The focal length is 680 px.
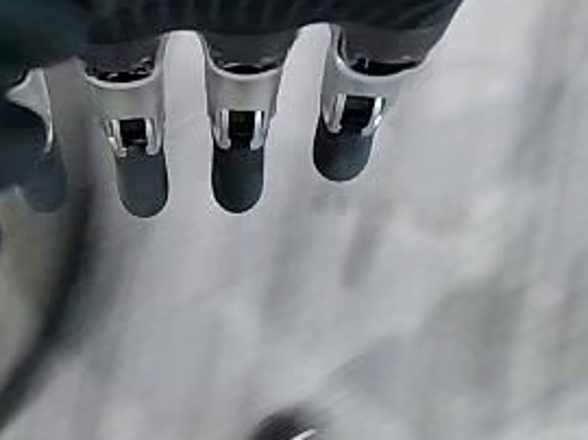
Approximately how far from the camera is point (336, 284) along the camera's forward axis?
24.03 inches

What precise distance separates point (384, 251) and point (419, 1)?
524 millimetres

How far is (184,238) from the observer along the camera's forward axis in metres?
0.62

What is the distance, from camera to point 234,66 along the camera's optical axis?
5.74 inches

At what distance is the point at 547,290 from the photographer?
615 millimetres

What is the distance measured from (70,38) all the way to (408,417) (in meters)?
0.55

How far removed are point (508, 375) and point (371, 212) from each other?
172 mm

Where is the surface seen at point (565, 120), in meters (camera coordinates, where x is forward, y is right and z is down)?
(0.652, 0.235, -0.088)

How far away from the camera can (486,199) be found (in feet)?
2.08

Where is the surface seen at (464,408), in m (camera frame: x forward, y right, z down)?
(0.581, 0.134, 0.151)

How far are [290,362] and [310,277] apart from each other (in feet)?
0.25

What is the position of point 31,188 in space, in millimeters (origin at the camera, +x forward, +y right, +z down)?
(171, -68, -8)

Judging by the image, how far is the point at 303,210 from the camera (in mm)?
628

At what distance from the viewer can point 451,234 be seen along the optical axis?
625mm

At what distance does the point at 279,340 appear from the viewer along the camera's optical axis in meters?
0.60

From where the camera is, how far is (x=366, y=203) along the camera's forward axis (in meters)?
0.63
